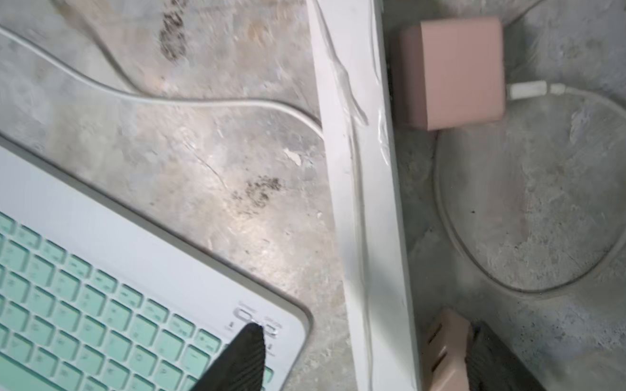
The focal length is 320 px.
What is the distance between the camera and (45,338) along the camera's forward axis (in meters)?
0.237

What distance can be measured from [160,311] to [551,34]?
0.253 meters

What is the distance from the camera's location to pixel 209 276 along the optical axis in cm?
19.8

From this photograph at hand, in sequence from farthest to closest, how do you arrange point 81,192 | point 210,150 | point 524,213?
point 81,192 > point 210,150 > point 524,213

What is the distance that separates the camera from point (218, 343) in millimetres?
209

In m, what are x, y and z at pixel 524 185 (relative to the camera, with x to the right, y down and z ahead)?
(0.107, -0.004, 0.148)

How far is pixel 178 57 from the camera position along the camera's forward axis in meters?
0.175

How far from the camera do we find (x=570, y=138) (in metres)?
0.137

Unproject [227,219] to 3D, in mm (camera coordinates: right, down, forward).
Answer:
(-46, 11, 191)

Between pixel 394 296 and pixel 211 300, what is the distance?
0.114 m

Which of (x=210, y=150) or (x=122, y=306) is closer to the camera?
(x=210, y=150)

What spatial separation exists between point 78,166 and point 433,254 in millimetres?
207

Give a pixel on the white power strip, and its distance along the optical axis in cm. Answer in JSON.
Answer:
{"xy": [358, 123], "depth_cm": 12.6}

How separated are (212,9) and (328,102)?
0.086 m

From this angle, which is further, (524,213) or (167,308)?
(167,308)

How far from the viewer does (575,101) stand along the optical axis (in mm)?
133

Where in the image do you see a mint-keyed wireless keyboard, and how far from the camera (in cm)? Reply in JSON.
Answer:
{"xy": [43, 271], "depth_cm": 22.5}

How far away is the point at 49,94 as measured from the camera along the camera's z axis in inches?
7.82

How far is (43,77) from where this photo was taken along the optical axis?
0.197m
